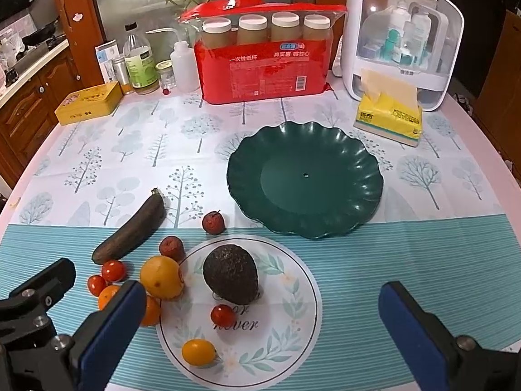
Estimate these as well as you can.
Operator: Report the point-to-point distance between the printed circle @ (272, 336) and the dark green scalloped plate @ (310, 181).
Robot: 23.6 cm
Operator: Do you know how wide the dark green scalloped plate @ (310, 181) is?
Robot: 23.7 cm
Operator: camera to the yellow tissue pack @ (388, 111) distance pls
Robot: 46.5 cm
